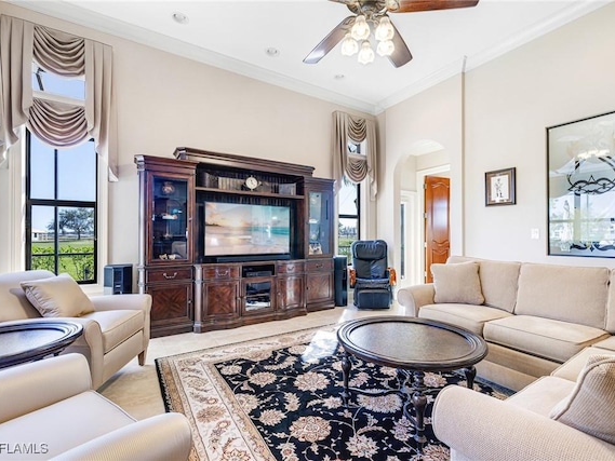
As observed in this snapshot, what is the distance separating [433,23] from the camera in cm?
338

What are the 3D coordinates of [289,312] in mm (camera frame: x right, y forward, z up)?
(-251, 4290, -1152)

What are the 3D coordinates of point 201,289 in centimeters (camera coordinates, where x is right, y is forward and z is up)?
(-125, 367, -71)

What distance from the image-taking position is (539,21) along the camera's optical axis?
3.29 m

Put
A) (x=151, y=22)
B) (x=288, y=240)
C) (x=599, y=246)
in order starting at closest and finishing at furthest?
(x=599, y=246)
(x=151, y=22)
(x=288, y=240)

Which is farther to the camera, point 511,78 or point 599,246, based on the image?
point 511,78

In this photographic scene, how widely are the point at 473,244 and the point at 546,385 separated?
9.93 ft

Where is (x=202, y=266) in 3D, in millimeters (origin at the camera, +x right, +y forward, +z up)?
(-1240, 3679, -425)

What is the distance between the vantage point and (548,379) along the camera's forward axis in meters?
1.49

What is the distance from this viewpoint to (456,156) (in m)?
4.28

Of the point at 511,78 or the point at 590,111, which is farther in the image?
the point at 511,78

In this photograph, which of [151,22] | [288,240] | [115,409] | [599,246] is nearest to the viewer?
[115,409]

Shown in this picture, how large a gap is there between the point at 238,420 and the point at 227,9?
382cm

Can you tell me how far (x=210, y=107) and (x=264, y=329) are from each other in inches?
120

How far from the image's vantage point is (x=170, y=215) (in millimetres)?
3762

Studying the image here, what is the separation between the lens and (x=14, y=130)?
10.2 feet

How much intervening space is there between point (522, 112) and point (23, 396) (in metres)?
4.86

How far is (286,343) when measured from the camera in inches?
127

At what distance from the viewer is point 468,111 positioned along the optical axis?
13.8 ft

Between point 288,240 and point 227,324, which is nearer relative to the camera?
point 227,324

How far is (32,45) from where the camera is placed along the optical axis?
10.4ft

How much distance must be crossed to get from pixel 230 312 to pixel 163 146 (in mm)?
2260

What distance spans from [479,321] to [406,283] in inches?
161
